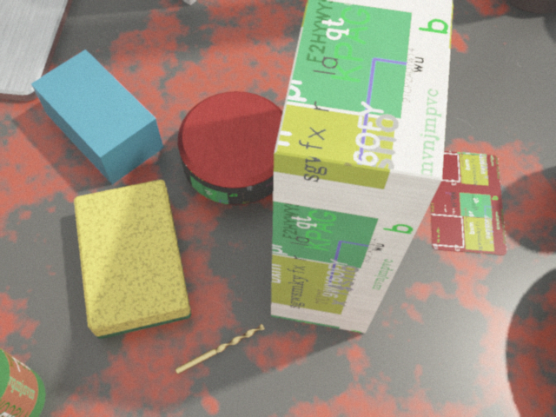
[INFO] direct distance the block at <99, 115>–point <552, 380>: 36.4 cm
[INFO] the sponge at <130, 260> depth from viewpoint: 41.6 cm
[INFO] depth of the can at <230, 147>: 44.8 cm
[INFO] nearest to cam (point <333, 307>|the card at <468, 205>): Point <333, 307>
[INFO] spatial distance point <227, 221> to point <333, 307>: 11.5 cm
[INFO] distance from camera to the block at <99, 115>: 45.4 cm
[INFO] sensor-to-point <180, 56> distance: 53.2 cm
[INFO] range to point <55, 119>: 48.4 cm
